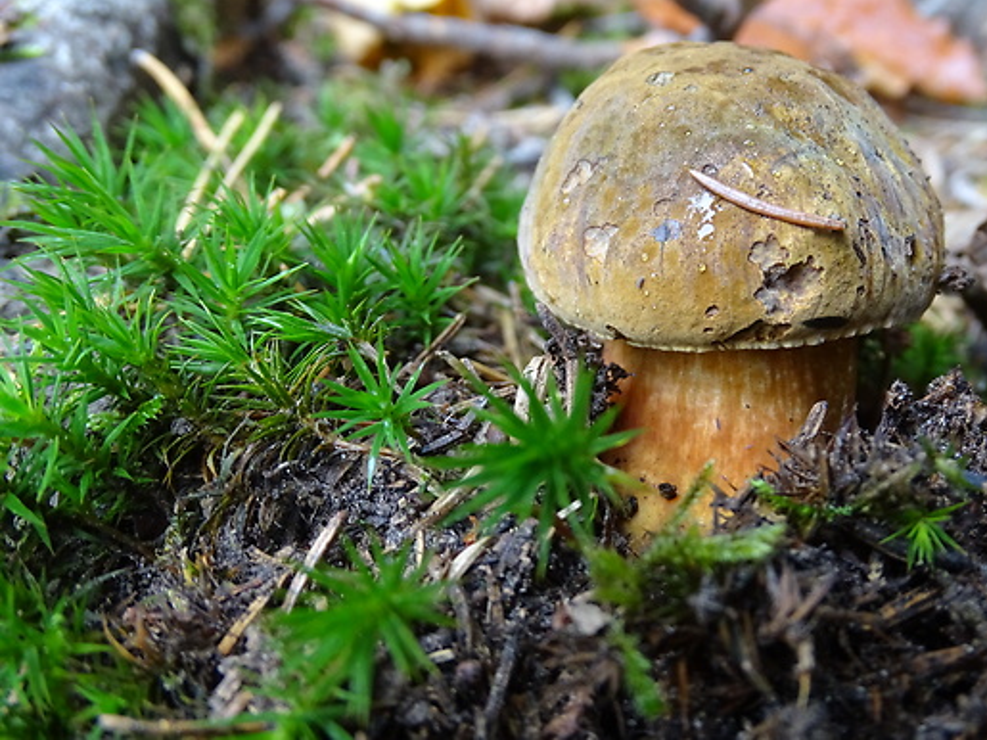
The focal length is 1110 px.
### Is the mushroom at column 727, row 254 more than 2 centimeters in width? (Y/N)
Y

### Roughly how long would you say the thin stick at column 765, row 206 is? Measure in cm.
1.9 centimeters

### Estimate the true distance between the thin stick at column 765, row 206 and the mushroom at column 727, row 254. Measure in cm.
0.7 centimeters

